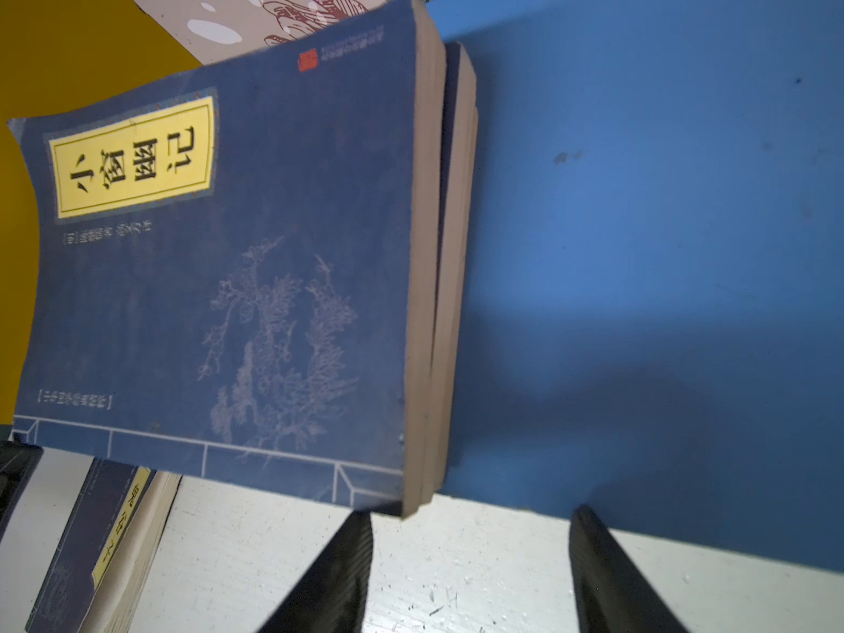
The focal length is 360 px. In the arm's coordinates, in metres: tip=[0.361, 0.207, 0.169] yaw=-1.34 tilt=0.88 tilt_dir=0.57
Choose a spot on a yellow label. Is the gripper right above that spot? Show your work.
Yellow label: at (142, 159)
Where the gripper would land: (482, 516)
Gap right in the picture ≈ -0.113 m
Gap up in the picture ≈ 0.113 m
Picture right, in the arm's axes = (cos(yaw), sin(yaw)) = (cos(-1.34), sin(-1.34)) = (0.229, -0.973)
Picture up, in the arm's axes = (-sin(yaw), cos(yaw)) = (0.973, 0.229)
Move = gap right × picture right + gap up × picture up = -0.113 × (0.229, -0.973) + 0.113 × (0.973, 0.229) = (0.084, 0.136) m
Goal = tip + move = (0.361, 0.207) + (0.084, 0.136) = (0.445, 0.343) m
Length of the move = √(0.084² + 0.136²) = 0.160 m
Lined up (within 0.02 m)? 0.160 ≥ 0.02, so no
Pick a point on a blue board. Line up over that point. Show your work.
Blue board: at (722, 370)
Where the gripper would land: (482, 516)
Gap right in the picture ≈ 0.067 m
Gap up in the picture ≈ 0.035 m
Picture right, in the arm's axes = (cos(yaw), sin(yaw)) = (cos(-1.34), sin(-1.34)) = (0.229, -0.973)
Picture up, in the arm's axes = (-sin(yaw), cos(yaw)) = (0.973, 0.229)
Move = gap right × picture right + gap up × picture up = 0.067 × (0.229, -0.973) + 0.035 × (0.973, 0.229) = (0.049, -0.057) m
Goal = tip + move = (0.361, 0.207) + (0.049, -0.057) = (0.410, 0.150) m
Length of the move = √(0.049² + (-0.057)²) = 0.075 m
Lined up to begin with (within 0.02 m)? 0.075 ≥ 0.02, so no
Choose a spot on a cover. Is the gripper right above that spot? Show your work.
Cover: at (217, 357)
Where the gripper would land: (482, 516)
Gap right in the picture ≈ -0.077 m
Gap up in the picture ≈ 0.044 m
Picture right, in the arm's axes = (cos(yaw), sin(yaw)) = (cos(-1.34), sin(-1.34)) = (0.229, -0.973)
Picture up, in the arm's axes = (-sin(yaw), cos(yaw)) = (0.973, 0.229)
Move = gap right × picture right + gap up × picture up = -0.077 × (0.229, -0.973) + 0.044 × (0.973, 0.229) = (0.025, 0.085) m
Goal = tip + move = (0.361, 0.207) + (0.025, 0.085) = (0.386, 0.292) m
Length of the move = √(0.025² + 0.085²) = 0.089 m
Lined up (within 0.02 m)? 0.089 ≥ 0.02, so no
